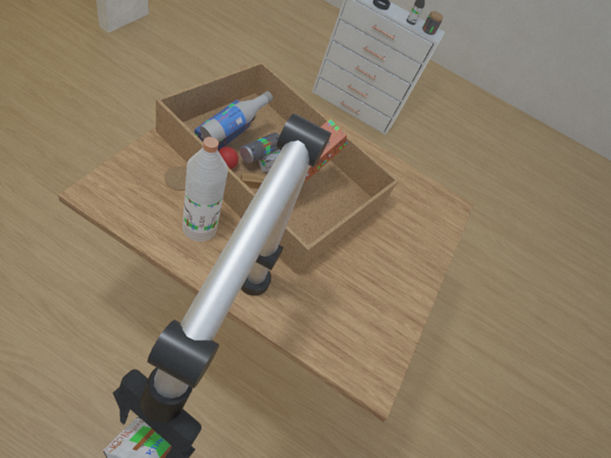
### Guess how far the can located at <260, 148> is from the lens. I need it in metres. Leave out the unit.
1.23

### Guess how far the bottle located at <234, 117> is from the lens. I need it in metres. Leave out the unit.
1.19

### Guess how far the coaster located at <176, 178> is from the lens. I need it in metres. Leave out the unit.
1.19

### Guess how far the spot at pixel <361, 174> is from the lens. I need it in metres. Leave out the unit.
1.33

